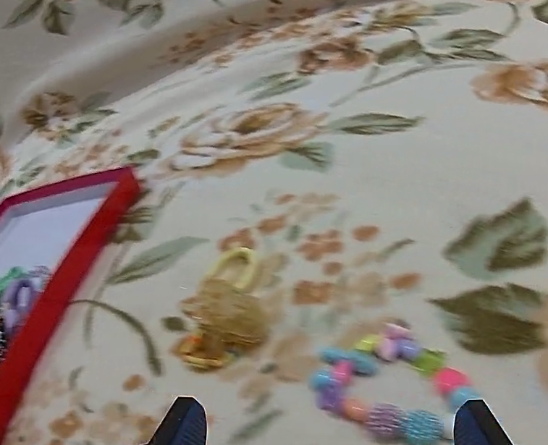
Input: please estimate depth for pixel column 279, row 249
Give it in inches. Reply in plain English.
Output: The depth is 10.3 inches.
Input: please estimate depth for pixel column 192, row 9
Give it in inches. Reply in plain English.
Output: The depth is 22.0 inches.
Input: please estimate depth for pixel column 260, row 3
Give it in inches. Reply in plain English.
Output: The depth is 21.3 inches.
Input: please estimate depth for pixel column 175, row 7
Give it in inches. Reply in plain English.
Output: The depth is 22.1 inches.
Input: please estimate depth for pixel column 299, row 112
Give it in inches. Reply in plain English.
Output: The depth is 15.4 inches.
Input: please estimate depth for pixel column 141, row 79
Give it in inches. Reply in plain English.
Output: The depth is 23.9 inches.
